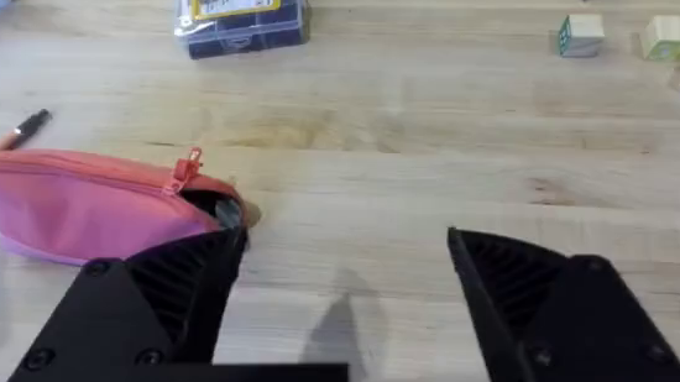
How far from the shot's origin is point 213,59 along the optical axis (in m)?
0.50

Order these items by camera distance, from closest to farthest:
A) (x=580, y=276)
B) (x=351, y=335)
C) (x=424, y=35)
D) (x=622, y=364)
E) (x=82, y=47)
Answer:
(x=622, y=364)
(x=580, y=276)
(x=351, y=335)
(x=424, y=35)
(x=82, y=47)

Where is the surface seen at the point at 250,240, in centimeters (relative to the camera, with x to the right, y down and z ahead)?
(-8.1, 4.5, 40.8)

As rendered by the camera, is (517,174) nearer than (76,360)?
No

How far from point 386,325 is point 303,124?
0.21 meters

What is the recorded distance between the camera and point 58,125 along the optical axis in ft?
1.57

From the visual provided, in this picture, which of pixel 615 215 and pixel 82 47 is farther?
pixel 82 47

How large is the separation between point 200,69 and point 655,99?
459 mm

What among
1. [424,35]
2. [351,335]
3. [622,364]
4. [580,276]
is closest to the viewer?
[622,364]

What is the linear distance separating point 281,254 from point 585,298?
0.996 feet

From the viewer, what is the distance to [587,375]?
0.10 meters

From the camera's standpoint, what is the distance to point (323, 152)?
1.439 ft

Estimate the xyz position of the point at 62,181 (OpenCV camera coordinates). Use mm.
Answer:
(-216, -8, 353)

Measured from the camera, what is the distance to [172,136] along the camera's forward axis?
46.1 centimetres

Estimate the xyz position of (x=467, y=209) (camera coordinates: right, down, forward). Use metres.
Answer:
(0.114, 0.017, 0.402)

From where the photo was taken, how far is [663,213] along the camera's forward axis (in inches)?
15.20

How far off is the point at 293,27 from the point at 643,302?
404 millimetres

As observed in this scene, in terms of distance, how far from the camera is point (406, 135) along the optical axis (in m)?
0.44

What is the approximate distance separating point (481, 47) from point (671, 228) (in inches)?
9.59

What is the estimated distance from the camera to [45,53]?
52.3cm

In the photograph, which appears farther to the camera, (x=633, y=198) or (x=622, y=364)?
(x=633, y=198)

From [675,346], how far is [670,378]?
12.47 inches

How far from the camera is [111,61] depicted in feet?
1.67
